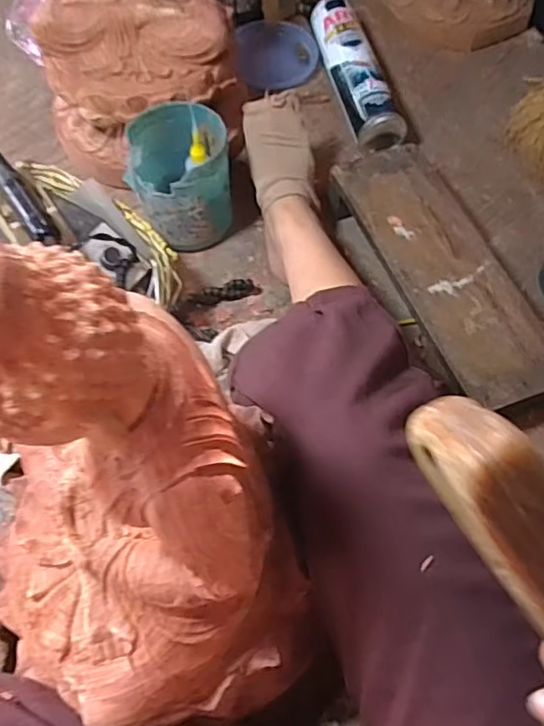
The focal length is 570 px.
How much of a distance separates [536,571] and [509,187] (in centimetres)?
65.2

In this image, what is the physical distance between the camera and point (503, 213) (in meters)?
0.707

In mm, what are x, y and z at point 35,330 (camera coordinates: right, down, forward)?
(-71, -10, 172)

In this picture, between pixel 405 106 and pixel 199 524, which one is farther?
pixel 405 106

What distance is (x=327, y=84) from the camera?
2.637 ft

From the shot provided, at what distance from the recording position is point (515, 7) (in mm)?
840

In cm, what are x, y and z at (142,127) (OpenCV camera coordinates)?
(-13.9, -25.1, 62.0)

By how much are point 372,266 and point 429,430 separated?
0.499 metres

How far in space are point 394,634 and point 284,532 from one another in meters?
0.094

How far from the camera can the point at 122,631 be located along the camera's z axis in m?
0.316

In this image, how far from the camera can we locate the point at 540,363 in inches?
21.32

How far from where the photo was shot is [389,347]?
0.377 meters

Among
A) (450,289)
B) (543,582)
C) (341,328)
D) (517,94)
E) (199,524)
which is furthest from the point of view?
(517,94)

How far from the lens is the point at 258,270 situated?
0.671 m

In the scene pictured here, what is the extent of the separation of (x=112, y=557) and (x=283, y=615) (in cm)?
11.6

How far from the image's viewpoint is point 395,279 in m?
0.594

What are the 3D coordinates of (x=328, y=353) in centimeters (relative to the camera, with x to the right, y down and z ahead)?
(3.8, -0.6, 38.2)

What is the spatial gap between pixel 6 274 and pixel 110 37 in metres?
0.585

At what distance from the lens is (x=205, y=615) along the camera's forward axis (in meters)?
0.321

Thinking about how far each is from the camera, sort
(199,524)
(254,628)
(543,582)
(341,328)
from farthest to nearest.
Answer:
(341,328)
(254,628)
(199,524)
(543,582)

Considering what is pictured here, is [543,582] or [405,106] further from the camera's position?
[405,106]

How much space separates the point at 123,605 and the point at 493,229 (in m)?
0.598

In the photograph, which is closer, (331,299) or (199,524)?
(199,524)
